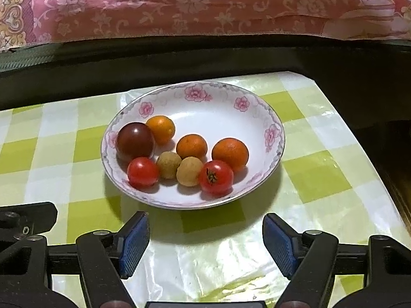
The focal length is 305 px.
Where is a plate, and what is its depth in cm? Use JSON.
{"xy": [272, 135], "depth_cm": 30.2}
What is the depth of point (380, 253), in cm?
7.2
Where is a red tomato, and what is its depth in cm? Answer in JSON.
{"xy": [143, 172], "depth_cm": 26.7}
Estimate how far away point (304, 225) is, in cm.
25.2
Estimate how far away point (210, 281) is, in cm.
22.2
